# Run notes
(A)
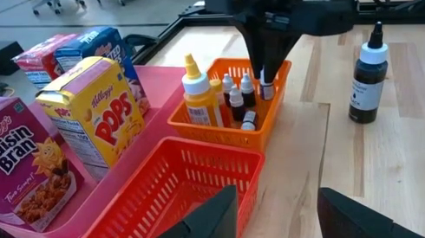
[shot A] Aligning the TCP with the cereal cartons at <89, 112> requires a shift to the left.
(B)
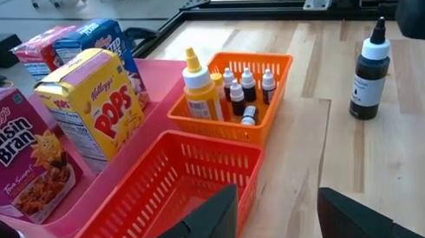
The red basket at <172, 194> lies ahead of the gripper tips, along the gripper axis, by 16.9 centimeters.
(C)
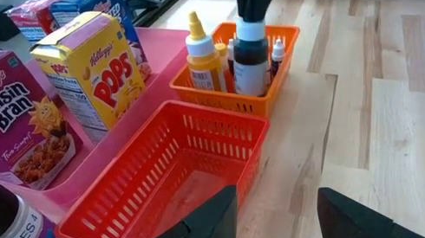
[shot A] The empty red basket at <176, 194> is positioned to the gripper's left.
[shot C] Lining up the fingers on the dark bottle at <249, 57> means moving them 1.3 centimeters to the left and 4.6 centimeters up.
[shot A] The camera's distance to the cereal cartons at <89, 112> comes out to 26.2 centimeters.
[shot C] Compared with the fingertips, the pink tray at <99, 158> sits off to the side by 13.7 centimeters to the left.
